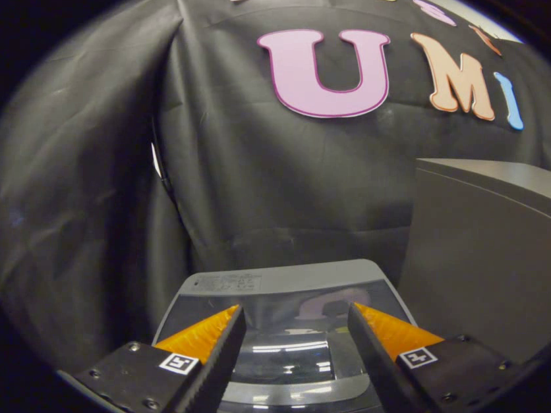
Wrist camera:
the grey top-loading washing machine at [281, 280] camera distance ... 13 in
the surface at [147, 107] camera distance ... 14 in
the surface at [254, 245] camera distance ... 22 in
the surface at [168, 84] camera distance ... 15 in
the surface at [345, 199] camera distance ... 20 in
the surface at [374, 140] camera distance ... 17 in
